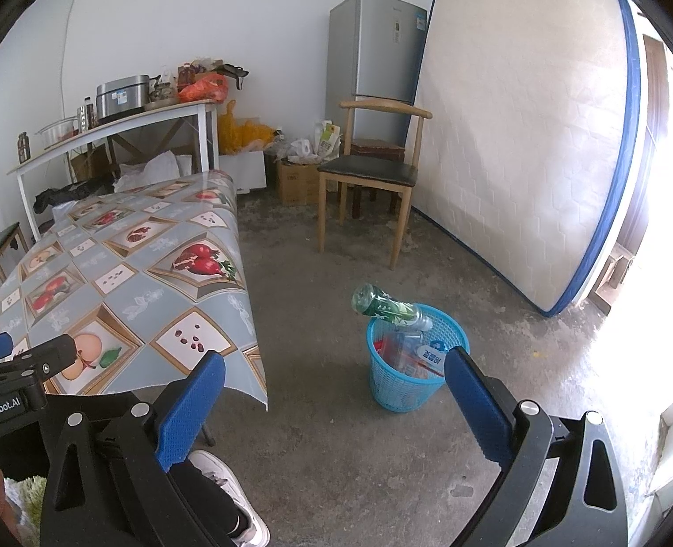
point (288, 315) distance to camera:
93 cm.
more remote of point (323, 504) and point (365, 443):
Point (365, 443).
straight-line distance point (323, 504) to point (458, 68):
207 cm.
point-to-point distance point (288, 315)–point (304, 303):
9 cm.
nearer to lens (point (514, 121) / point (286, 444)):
Point (286, 444).
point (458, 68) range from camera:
118 cm.
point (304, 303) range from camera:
99 cm.
